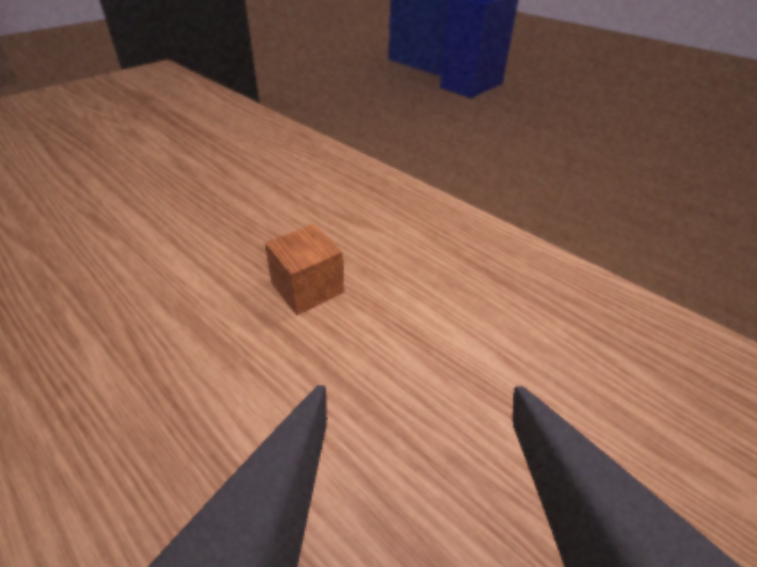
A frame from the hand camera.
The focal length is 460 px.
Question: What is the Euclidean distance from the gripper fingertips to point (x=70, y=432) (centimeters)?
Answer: 28.9 cm

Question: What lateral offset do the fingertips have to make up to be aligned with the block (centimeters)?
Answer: Left 8.1 cm

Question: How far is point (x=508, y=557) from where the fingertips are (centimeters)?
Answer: 18.1 cm

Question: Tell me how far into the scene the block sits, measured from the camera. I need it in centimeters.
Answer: 37.8 cm

